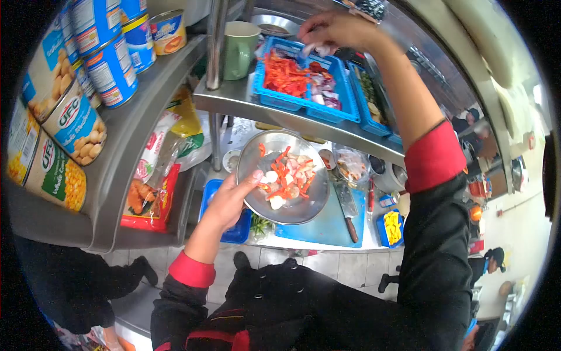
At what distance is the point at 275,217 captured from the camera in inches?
13.37

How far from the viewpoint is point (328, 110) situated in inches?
12.81

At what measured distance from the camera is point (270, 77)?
12.89 inches

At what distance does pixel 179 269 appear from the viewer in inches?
10.54

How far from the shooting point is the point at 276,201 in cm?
34.0

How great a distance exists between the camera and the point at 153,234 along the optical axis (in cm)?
37.0

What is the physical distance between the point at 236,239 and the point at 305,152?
14.52 inches

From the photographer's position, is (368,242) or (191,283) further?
(368,242)

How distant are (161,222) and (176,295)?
0.782ft

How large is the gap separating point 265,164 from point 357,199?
26.19 inches

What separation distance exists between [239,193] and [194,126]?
0.366 m

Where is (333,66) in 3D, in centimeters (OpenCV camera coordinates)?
(14.5, -31.2, 43.2)

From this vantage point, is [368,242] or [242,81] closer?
[242,81]

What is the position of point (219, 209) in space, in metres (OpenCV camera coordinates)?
(-0.105, 0.055, 0.283)

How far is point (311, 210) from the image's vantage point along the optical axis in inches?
14.45

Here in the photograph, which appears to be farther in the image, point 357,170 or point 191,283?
point 357,170

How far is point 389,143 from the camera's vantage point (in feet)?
1.466

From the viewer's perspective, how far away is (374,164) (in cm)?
87.6

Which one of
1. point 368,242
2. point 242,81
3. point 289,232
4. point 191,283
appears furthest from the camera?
point 368,242

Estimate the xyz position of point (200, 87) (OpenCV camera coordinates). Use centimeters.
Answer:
(-17.4, -18.6, 31.8)

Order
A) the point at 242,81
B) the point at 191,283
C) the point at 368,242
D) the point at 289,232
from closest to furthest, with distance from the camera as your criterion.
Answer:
1. the point at 191,283
2. the point at 242,81
3. the point at 289,232
4. the point at 368,242

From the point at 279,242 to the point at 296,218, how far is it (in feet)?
1.316

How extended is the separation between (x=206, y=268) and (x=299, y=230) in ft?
1.592
